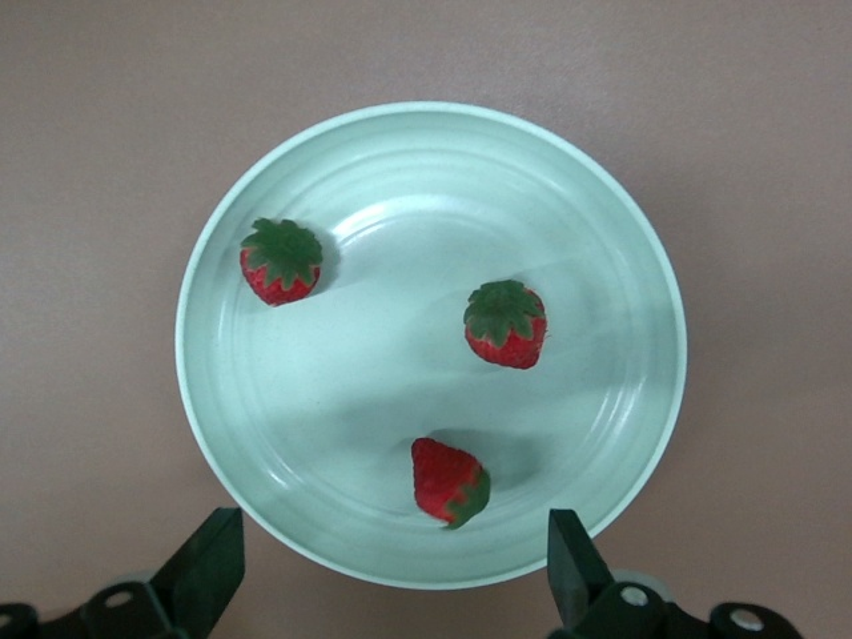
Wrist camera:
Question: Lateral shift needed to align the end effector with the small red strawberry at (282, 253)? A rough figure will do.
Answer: left 4cm

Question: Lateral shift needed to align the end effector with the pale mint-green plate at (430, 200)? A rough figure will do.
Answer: right 1cm

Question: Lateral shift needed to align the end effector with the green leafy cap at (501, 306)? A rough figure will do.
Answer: right 4cm

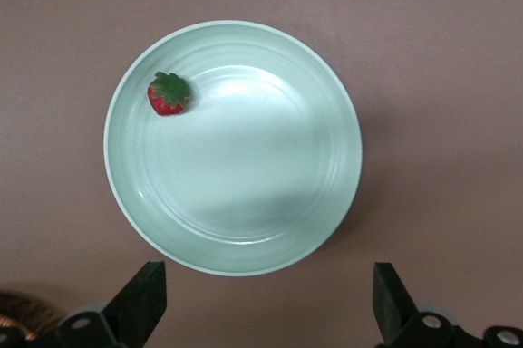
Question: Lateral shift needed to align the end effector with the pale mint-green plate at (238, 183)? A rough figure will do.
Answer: left 3cm

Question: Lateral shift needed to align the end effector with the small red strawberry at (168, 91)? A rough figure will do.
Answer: left 8cm

